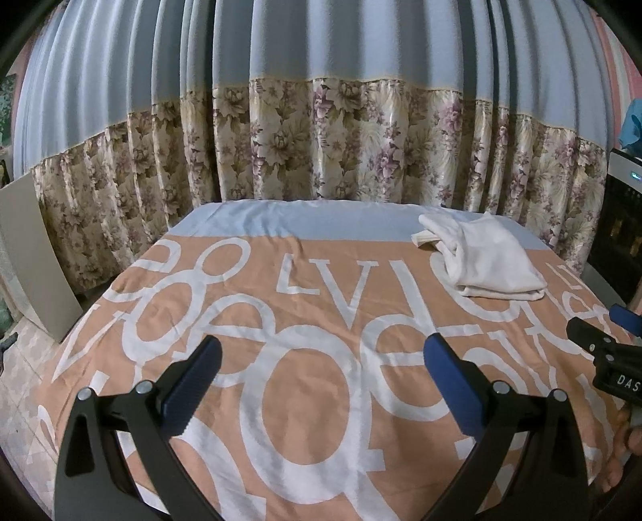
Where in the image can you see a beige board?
(32,256)

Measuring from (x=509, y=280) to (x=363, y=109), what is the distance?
742 millimetres

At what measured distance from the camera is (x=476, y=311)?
0.30 meters

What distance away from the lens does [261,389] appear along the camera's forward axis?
21.4cm

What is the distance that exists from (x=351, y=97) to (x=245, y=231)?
61.8 centimetres

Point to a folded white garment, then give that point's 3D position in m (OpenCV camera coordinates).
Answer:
(487, 256), at (0.288, -0.011, 0.357)

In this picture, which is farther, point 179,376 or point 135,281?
point 135,281

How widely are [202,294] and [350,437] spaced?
281mm

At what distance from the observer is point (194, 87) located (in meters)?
0.62

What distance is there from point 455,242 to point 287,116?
71.9 cm

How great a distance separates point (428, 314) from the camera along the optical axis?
306 mm

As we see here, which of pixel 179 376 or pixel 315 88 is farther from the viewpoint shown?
pixel 315 88

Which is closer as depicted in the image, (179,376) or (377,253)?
(179,376)

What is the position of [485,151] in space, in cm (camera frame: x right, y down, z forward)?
(58.2, -39.6, 66.8)

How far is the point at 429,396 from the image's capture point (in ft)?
0.66

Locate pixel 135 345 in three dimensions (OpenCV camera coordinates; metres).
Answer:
(-0.237, 0.105, 0.236)

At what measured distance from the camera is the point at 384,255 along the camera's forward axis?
0.44 m

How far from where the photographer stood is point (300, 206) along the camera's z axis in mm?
654

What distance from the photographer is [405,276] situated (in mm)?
383
